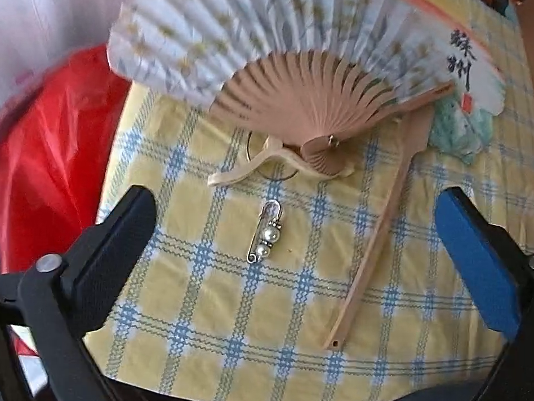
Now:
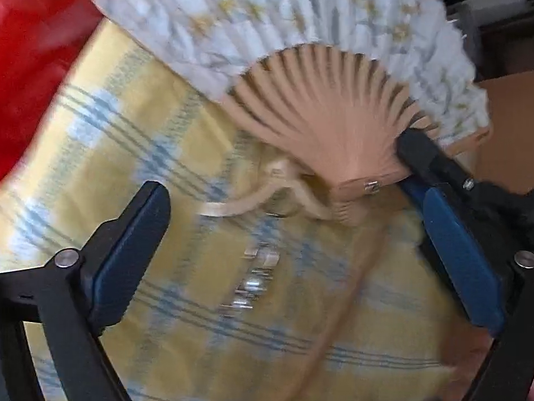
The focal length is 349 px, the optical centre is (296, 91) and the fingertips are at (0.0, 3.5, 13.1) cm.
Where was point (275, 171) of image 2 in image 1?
[265, 146]
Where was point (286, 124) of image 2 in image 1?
[262, 114]
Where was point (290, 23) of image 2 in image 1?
[249, 45]
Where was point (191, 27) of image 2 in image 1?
[180, 68]
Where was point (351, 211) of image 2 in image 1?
[323, 162]
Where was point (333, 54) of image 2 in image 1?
[288, 57]
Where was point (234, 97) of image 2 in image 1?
[219, 105]
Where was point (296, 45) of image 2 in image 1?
[256, 59]
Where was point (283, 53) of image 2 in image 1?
[248, 67]
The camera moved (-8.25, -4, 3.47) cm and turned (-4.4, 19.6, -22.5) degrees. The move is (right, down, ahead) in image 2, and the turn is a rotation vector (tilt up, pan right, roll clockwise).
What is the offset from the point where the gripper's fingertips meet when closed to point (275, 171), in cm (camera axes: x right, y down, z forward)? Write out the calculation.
Match in image 1: (265, 146)
Lens distortion: small
Corrected for the turn = (265, 146) rotated by (4.4, -19.6, 22.5) degrees = (124, 81)
Disparity in x = 124 - 275 = -151 px
Pixels from centre = 124 - 296 = -172 px
Depth = (focal length * move right - pixels from centre * move ahead) / disparity = (349 * (-8.25) - (-172) * 3.47) / (-151) = (-2879.25 - (-596.84)) / (-151) = -2282.41 / (-151) = 15.1 cm
Right of the camera = (x - centre x) * depth / focal length = (275 - 296) * 15.1 / 349 = -0.9 cm
Down from the camera = (y - centre y) * depth / focal length = (171 - 91) * 15.1 / 349 = 3.5 cm
Offset = (right, down, depth) - fingertips = (-0.9, 3.5, 15.1) - (0.0, 3.5, 13.1) = (-0.9, 0.0, 2.0) cm
Between the fingers? no
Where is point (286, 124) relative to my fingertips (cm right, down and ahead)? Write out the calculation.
Match in image 1: (262, 114)
Lens distortion: small
Corrected for the turn = (262, 114) rotated by (4.4, -19.6, 22.5) degrees = (134, 47)
Disparity in x = 134 - 286 = -152 px
Pixels from centre = 134 - 296 = -162 px
Depth = (focal length * move right - pixels from centre * move ahead) / disparity = (349 * (-8.25) - (-162) * 3.47) / (-152) = (-2879.25 - (-562.14)) / (-152) = -2317.11 / (-152) = 15.2 cm
Right of the camera = (x - centre x) * depth / focal length = (286 - 296) * 15.2 / 349 = -0.4 cm
Down from the camera = (y - centre y) * depth / focal length = (124 - 91) * 15.2 / 349 = 1.4 cm
Offset = (right, down, depth) - fingertips = (-0.4, 1.4, 15.2) - (0.0, 3.5, 13.1) = (-0.4, -2.1, 2.1) cm
Between the fingers? no
